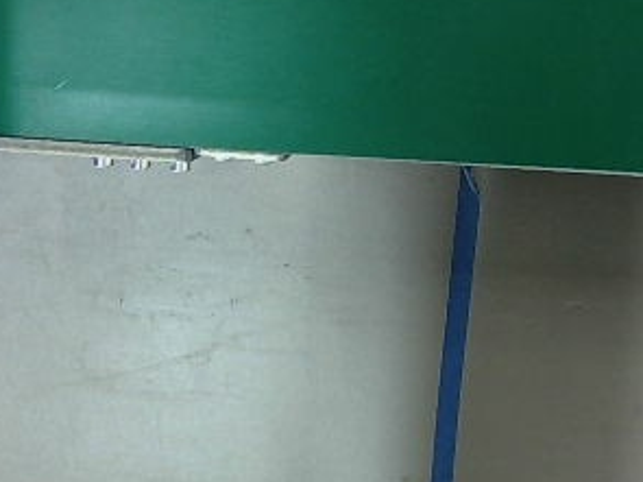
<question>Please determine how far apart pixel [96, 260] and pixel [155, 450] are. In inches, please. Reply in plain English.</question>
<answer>approx 3.7 in</answer>
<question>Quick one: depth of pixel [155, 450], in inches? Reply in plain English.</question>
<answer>That's 19.3 in.</answer>
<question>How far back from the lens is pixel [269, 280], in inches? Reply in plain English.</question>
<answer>It's about 18.4 in away.</answer>
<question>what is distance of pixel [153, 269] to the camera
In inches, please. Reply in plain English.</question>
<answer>Somewhere near 18.5 in.</answer>
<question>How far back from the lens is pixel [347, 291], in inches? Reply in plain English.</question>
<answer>The camera is 18.3 in from pixel [347, 291].</answer>
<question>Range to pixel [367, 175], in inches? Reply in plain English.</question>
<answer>It's about 17.8 in away.</answer>
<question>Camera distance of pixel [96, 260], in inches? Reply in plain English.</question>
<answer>Depth: 18.6 in.</answer>
